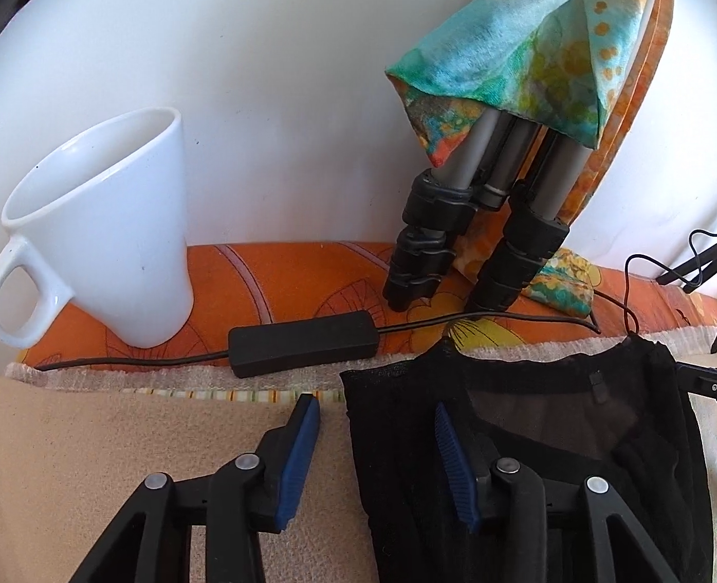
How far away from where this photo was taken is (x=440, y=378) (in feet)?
0.427

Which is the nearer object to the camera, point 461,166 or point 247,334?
point 461,166

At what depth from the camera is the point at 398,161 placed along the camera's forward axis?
0.545 ft

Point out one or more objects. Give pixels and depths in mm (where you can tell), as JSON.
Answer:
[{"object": "folded grey tripod", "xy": [440, 205], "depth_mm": 112}, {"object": "thin black knitted garment", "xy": [550, 453], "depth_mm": 113}, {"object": "beige fleece blanket", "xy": [113, 453]}, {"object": "thin cable", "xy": [224, 354]}, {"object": "tall white ceramic mug", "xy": [108, 231], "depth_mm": 77}, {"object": "small black tag", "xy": [597, 387], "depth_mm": 139}]

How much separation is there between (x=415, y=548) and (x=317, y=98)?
0.191 metres

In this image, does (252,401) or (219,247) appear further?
(219,247)

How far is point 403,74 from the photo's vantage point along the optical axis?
2.58 inches

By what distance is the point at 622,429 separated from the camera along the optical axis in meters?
0.123

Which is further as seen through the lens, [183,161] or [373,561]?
[183,161]

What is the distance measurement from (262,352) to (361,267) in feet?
0.274

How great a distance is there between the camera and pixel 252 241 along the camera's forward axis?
0.631ft

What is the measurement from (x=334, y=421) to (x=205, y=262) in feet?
0.412

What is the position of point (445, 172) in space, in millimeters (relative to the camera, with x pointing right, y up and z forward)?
(32, 45, 109)

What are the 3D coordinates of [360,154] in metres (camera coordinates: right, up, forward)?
(0.001, 0.074, 0.159)

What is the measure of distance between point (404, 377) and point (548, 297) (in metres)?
0.129

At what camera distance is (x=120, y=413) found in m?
0.098

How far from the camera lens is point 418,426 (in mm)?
110

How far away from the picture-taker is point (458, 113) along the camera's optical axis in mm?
86
